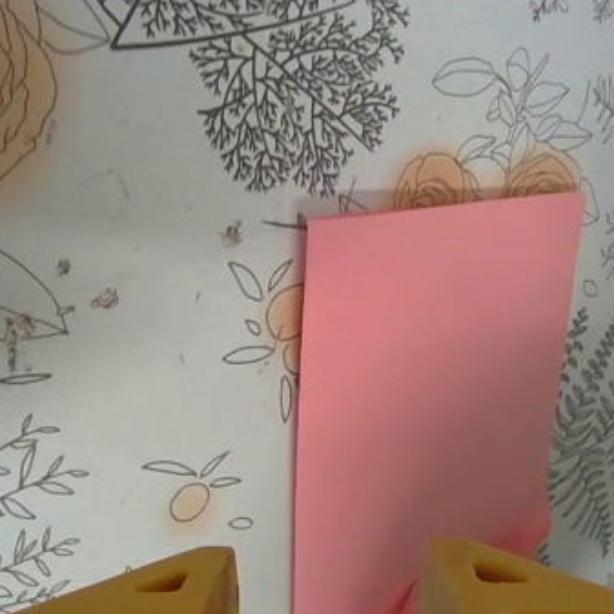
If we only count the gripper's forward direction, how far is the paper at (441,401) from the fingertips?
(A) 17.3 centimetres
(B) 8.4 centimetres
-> (B)
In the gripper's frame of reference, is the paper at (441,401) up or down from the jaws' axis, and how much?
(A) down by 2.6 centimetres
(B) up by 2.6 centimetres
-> (A)
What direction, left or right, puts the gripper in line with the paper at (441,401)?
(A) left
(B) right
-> (B)
